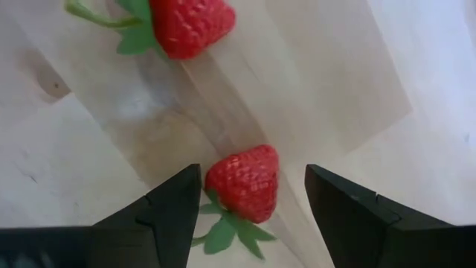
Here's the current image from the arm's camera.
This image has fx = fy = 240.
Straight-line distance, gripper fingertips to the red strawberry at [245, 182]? 0.5 inches
